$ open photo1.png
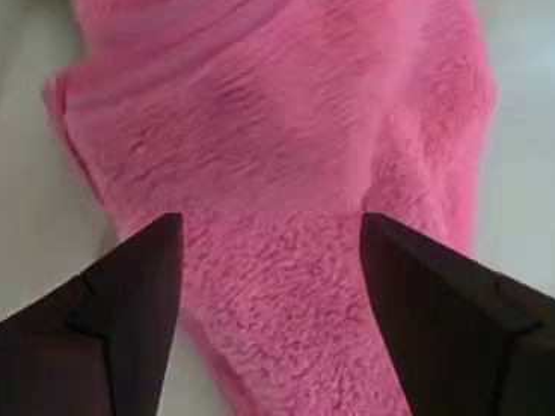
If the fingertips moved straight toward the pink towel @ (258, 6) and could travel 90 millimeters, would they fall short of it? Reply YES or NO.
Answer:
NO
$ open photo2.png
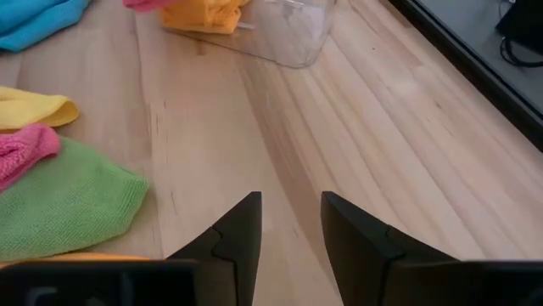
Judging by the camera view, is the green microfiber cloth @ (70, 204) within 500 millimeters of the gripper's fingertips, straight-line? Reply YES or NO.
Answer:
YES
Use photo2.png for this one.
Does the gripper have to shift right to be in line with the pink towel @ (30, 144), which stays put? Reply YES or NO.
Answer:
NO
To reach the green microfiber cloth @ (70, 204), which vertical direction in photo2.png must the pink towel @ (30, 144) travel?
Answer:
Down
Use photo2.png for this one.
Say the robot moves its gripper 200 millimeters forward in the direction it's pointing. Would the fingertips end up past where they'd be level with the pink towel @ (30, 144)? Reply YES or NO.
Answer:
YES
